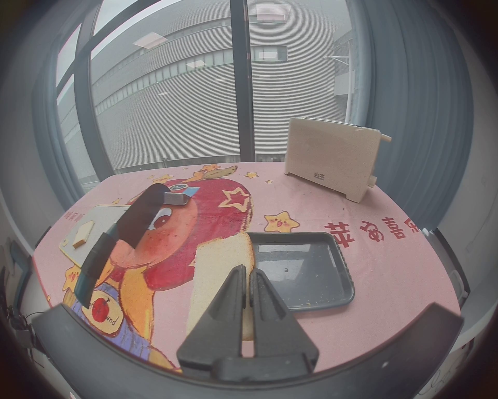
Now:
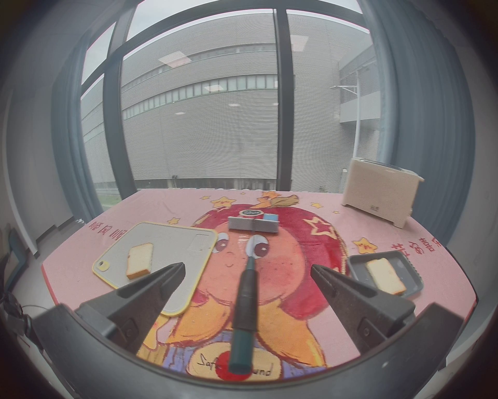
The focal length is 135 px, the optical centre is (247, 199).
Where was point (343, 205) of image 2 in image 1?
[285, 174]
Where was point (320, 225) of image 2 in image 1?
[237, 196]
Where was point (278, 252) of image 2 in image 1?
[173, 223]
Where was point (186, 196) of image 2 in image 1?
[137, 178]
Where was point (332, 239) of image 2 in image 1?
[238, 212]
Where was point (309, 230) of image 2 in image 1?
[220, 201]
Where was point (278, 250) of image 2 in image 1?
[174, 221]
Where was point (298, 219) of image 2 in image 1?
[217, 190]
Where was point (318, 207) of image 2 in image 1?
[251, 177]
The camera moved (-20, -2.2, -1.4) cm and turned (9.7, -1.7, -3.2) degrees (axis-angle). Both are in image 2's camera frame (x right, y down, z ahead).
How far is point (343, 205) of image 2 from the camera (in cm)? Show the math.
In image 1: (285, 174)
Lens distortion: too large to triangulate
Depth by eye ≈ 40.2 cm
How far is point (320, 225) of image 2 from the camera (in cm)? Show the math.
In image 1: (237, 196)
Lens distortion: too large to triangulate
Depth by eye ≈ 31.8 cm
